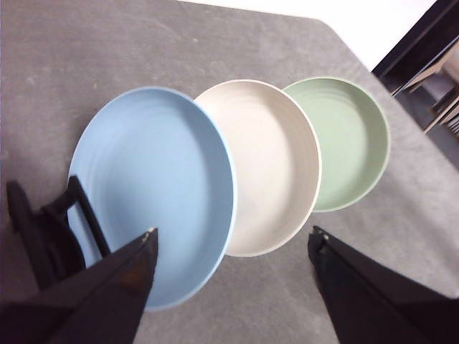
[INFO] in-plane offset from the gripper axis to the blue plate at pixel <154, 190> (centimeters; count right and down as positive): [-8.2, 6.2]
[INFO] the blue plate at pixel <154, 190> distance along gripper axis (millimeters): 190
